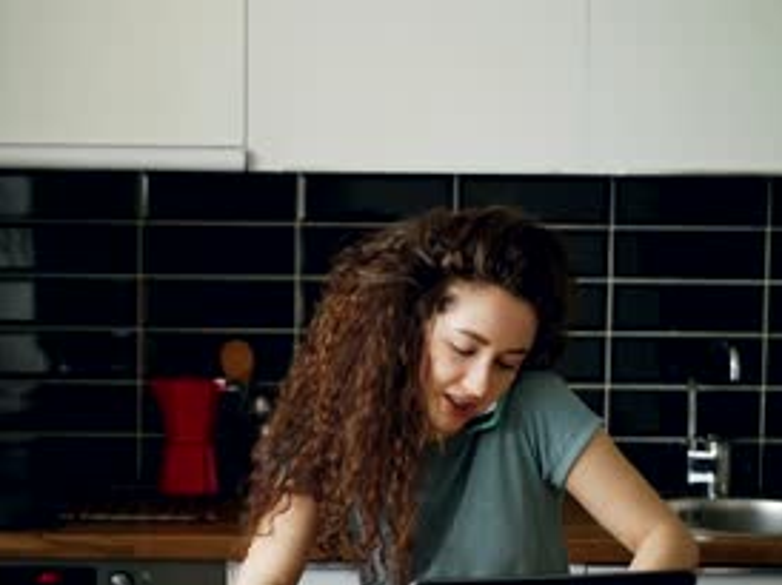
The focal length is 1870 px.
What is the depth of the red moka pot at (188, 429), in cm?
400.0
